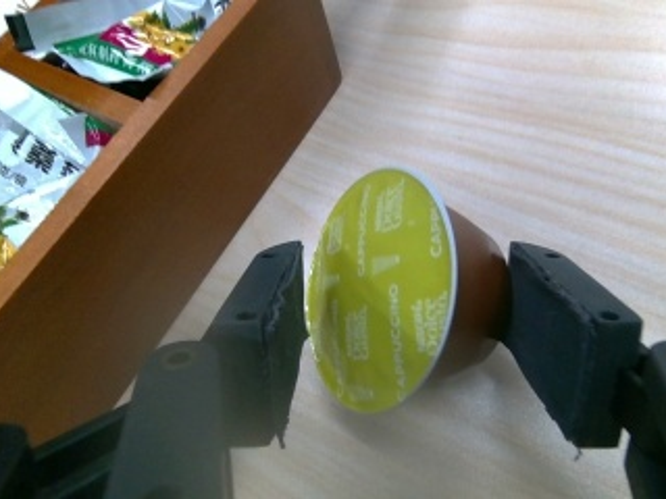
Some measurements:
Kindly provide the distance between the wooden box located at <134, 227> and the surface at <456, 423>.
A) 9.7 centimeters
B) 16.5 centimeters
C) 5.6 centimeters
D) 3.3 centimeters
A
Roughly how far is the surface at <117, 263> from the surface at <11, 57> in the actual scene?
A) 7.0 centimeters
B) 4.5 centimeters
A
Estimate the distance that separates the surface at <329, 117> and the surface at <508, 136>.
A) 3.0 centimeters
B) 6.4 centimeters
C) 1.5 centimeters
B
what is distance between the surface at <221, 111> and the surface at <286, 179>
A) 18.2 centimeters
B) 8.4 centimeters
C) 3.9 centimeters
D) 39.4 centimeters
C
